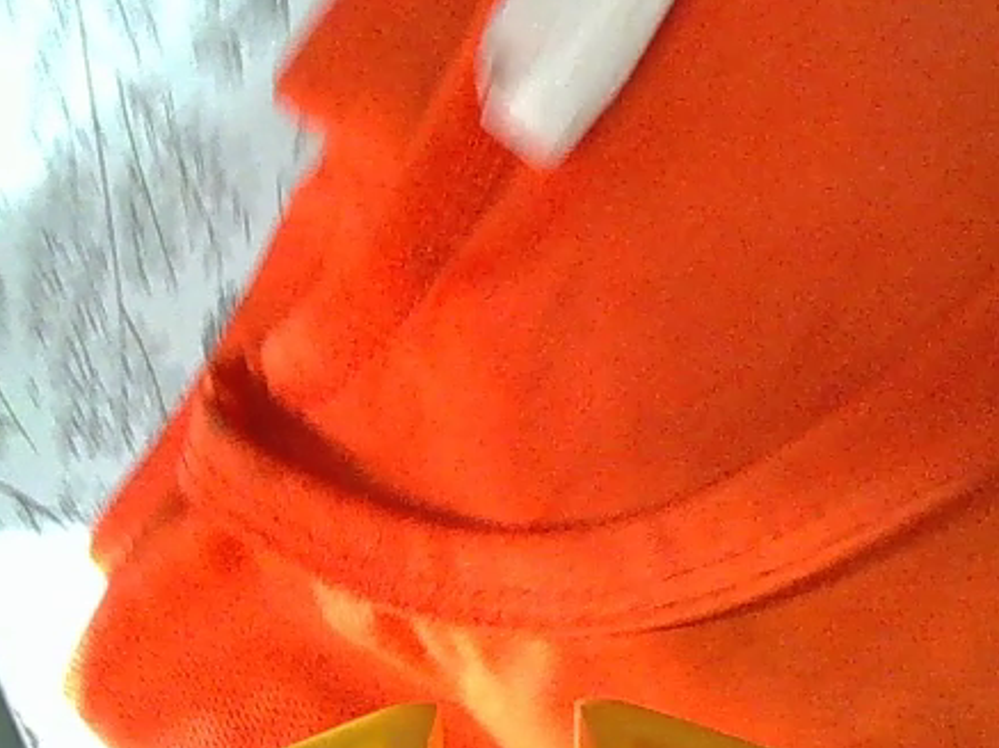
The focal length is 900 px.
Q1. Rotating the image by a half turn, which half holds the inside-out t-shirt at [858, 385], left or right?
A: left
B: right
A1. A

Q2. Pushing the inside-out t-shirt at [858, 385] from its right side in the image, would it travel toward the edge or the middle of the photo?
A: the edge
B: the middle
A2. B

